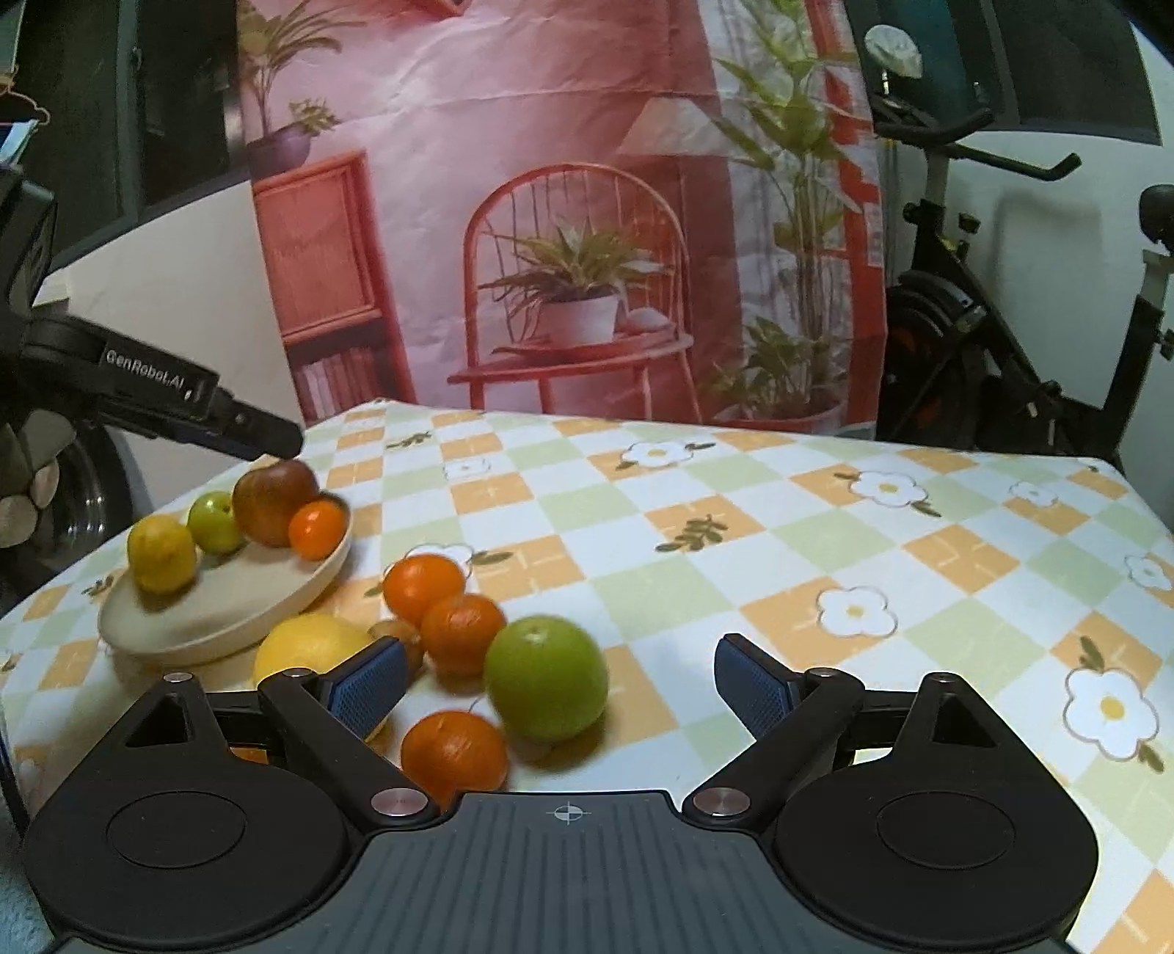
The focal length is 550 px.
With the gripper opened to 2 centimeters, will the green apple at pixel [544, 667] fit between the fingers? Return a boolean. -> false
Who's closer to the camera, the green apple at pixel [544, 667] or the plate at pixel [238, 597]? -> the green apple
